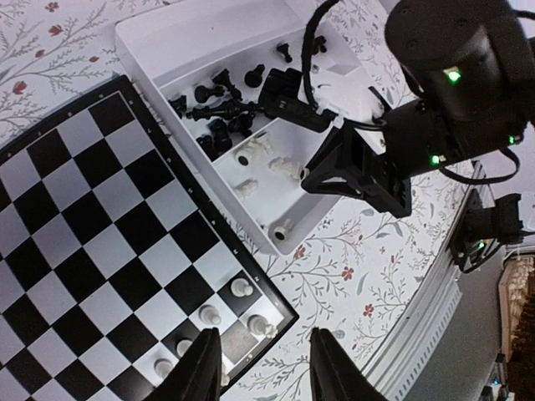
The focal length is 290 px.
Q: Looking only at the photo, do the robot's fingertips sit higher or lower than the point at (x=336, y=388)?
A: Higher
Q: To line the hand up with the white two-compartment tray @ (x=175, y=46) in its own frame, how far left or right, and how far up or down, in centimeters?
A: Left 9.6 centimeters; up 11.7 centimeters
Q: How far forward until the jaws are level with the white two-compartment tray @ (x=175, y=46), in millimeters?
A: 243 millimeters
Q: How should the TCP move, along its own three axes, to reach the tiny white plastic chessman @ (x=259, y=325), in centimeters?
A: Left 0.6 centimeters; down 11.3 centimeters; forward 9.7 centimeters
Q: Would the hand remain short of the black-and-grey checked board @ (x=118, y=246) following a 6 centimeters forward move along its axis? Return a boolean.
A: True
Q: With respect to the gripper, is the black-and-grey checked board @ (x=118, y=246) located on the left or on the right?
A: Left
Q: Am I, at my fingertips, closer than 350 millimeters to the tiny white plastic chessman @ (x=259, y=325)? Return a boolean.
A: True
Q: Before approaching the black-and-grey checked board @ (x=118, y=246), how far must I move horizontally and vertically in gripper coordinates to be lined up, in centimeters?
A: Left 11.4 centimeters; down 3.3 centimeters
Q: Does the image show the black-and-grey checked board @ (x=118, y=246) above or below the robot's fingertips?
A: Above
